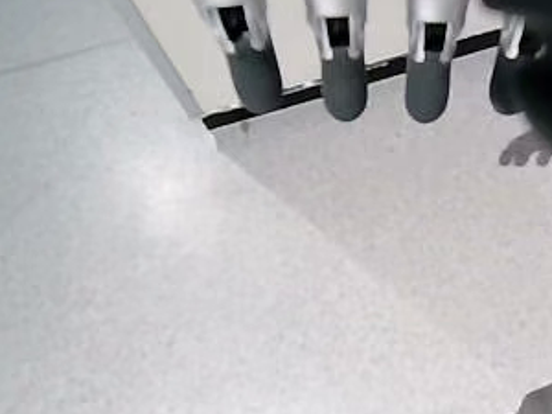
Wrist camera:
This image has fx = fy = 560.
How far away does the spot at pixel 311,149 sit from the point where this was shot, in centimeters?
Around 64.9 cm.
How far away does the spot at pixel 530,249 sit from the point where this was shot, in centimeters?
Around 54.1 cm.
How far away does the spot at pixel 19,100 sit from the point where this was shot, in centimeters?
Around 76.5 cm.
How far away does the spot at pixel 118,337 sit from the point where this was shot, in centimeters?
Around 60.2 cm.
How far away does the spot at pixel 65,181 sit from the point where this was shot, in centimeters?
Around 70.1 cm.
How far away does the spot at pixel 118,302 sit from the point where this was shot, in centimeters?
Around 62.0 cm.
